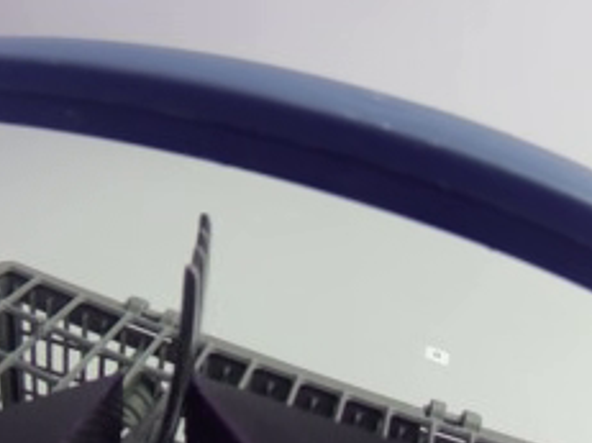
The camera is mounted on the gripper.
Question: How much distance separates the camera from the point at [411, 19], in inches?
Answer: 23.1 inches

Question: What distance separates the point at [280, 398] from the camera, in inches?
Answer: 6.0 inches

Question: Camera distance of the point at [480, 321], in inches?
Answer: 18.0 inches

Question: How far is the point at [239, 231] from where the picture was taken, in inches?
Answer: 19.5 inches

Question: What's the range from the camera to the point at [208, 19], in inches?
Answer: 25.9 inches

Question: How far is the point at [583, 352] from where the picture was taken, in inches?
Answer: 17.8 inches

